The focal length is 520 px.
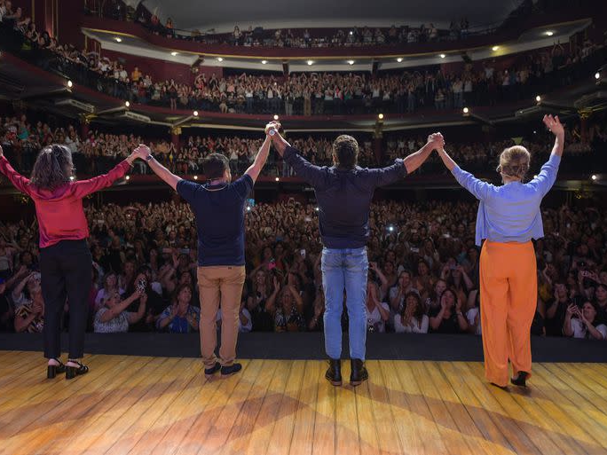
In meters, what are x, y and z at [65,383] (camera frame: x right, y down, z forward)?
(-1.69, 1.11, 3.62)

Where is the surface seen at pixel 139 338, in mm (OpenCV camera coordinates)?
(-1490, 1009, 4674)

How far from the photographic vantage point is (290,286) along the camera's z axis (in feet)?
17.2

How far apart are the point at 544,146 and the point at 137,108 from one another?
15.4 meters

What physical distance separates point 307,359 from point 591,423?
76.1 inches

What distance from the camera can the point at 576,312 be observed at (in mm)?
4777

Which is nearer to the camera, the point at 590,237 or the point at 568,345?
the point at 568,345

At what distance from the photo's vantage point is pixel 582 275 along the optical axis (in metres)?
5.78

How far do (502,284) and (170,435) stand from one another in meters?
2.28

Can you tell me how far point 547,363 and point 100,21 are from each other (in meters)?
21.1

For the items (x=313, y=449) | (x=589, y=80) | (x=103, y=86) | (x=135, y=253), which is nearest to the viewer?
(x=313, y=449)

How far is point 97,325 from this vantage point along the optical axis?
4.94 m

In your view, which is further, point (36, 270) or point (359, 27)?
point (359, 27)

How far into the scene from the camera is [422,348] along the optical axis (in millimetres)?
4371

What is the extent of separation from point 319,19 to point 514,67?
10.8m

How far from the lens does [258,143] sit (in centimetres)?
2506

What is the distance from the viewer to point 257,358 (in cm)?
411

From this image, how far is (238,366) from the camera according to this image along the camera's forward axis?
12.5ft

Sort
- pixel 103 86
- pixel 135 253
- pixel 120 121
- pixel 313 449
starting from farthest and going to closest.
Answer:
pixel 120 121, pixel 103 86, pixel 135 253, pixel 313 449

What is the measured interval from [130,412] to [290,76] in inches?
999

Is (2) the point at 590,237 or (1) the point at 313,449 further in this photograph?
(2) the point at 590,237

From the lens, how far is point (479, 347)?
4.38 meters

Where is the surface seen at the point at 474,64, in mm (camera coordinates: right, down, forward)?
(8164, -7812, 25002)
